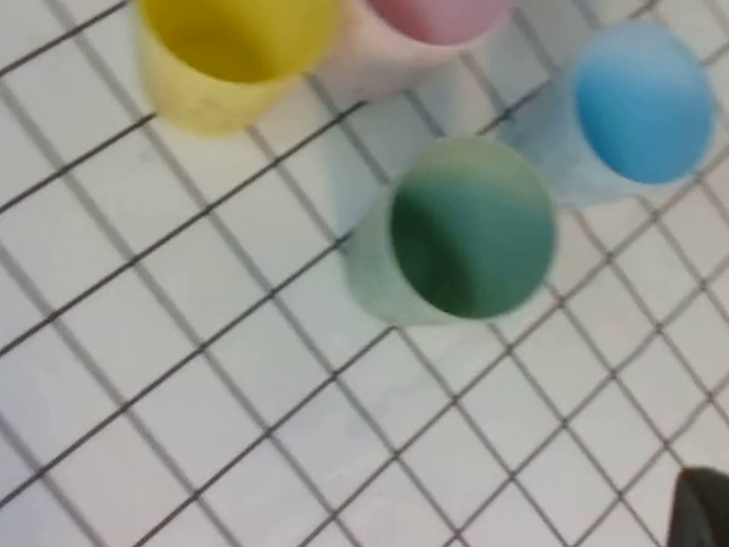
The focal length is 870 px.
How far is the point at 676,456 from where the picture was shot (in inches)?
17.98

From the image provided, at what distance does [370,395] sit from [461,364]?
0.166 feet

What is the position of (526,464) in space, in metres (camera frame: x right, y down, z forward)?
(0.080, 0.095, 0.426)

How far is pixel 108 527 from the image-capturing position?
0.359 meters

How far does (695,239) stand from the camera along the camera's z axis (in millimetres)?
485

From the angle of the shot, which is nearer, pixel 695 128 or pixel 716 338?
pixel 695 128

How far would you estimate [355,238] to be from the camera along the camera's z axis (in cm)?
38.3

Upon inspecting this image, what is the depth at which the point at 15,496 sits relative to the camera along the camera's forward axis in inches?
13.79

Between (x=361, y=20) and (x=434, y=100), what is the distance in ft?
0.334

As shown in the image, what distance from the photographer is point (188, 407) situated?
0.378 m

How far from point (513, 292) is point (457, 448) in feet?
0.314

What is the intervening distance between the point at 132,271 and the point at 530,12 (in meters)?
0.253

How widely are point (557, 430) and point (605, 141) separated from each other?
148 millimetres

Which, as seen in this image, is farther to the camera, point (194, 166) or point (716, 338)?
point (716, 338)

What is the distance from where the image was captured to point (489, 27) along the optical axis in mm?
365

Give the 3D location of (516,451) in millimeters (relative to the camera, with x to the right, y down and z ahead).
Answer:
(75, 88, 426)

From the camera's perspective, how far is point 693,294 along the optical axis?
0.479m

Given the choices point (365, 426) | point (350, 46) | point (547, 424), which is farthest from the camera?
point (547, 424)

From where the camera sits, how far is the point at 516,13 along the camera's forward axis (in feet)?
1.540

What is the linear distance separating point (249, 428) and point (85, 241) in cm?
10.7

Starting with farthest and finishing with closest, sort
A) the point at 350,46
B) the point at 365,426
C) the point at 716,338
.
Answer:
the point at 716,338 → the point at 365,426 → the point at 350,46

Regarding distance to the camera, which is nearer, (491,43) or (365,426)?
(365,426)

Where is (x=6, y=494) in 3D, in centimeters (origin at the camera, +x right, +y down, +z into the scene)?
(-14.2, 8.8, 34.9)
